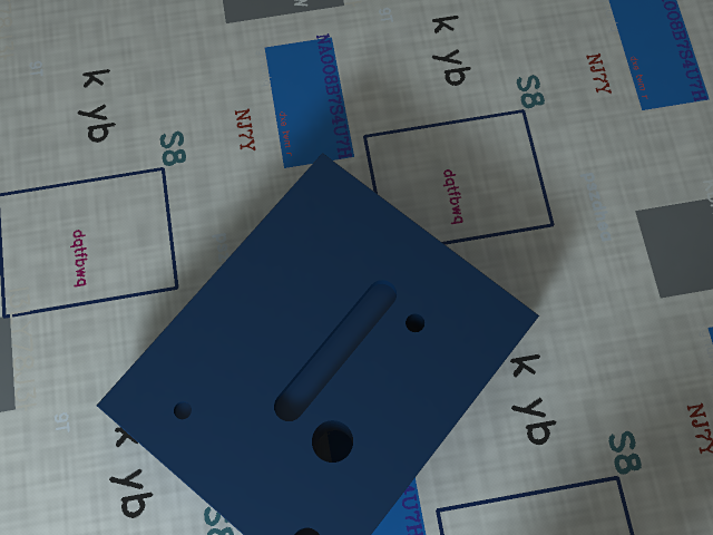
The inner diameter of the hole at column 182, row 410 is 1 cm.
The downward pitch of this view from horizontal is 73 deg.
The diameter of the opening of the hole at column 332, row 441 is 2 cm.
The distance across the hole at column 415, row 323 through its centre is 1 cm.
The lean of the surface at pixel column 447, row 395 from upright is 90 deg.
